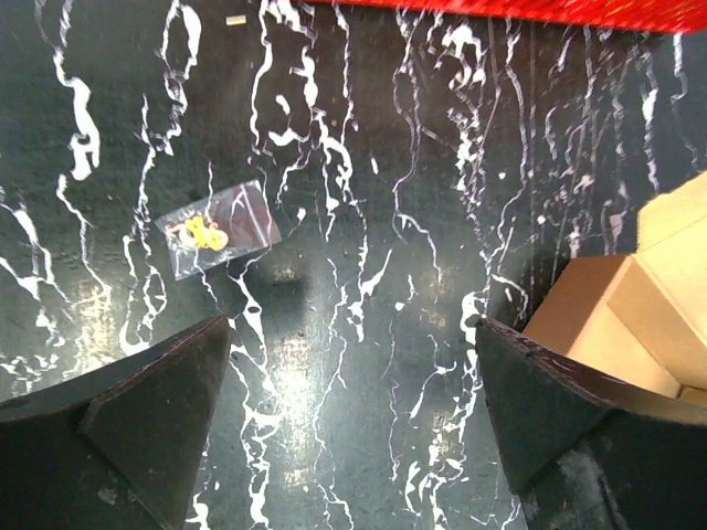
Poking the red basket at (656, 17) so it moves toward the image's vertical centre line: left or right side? right
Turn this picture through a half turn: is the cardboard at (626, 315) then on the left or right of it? left
